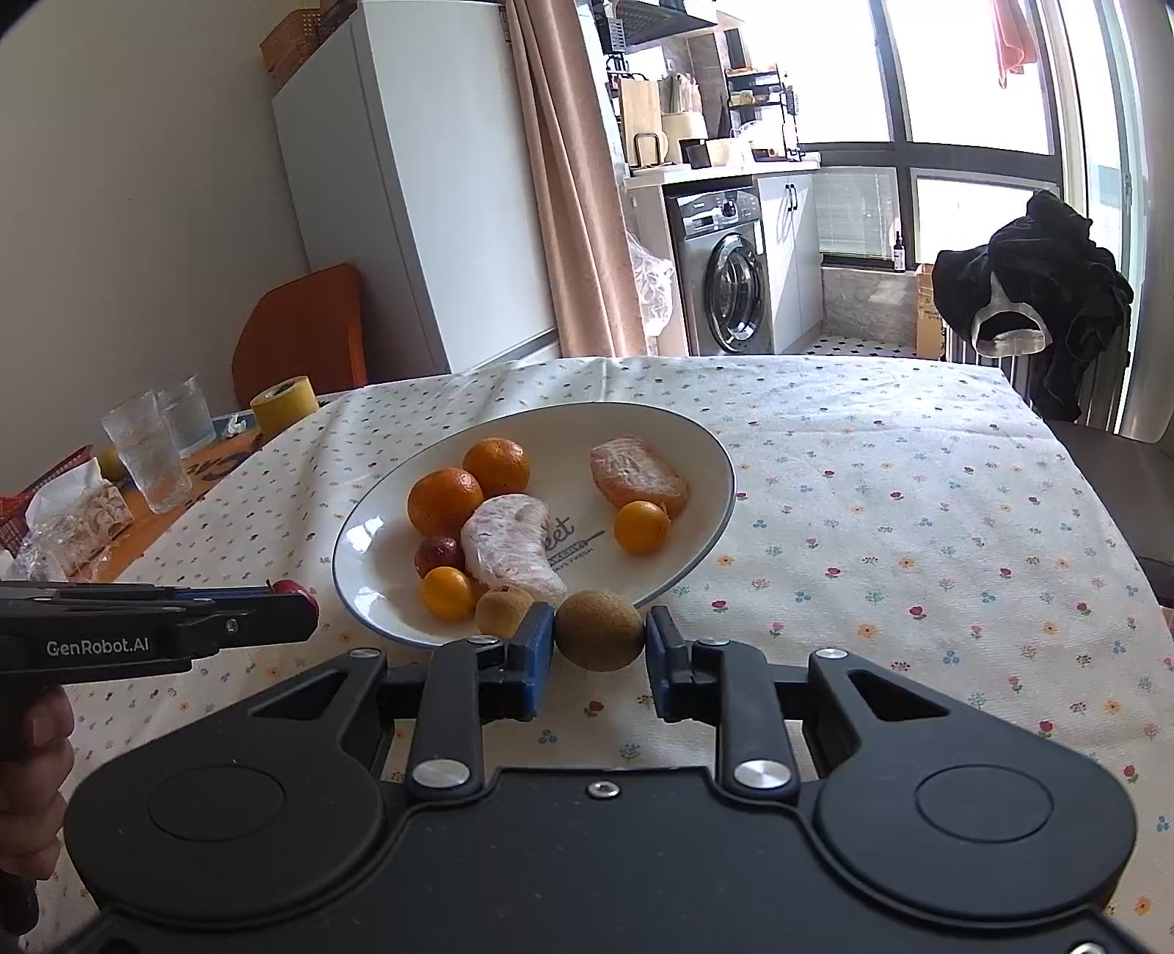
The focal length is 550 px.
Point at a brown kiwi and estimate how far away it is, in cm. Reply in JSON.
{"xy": [596, 627], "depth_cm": 12.8}
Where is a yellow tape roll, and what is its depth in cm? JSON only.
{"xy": [287, 402], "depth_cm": 55.6}
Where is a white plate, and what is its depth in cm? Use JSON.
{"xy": [376, 581], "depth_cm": 26.2}
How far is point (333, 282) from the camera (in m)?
1.091
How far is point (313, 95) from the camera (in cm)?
89.0
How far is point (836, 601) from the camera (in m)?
0.224
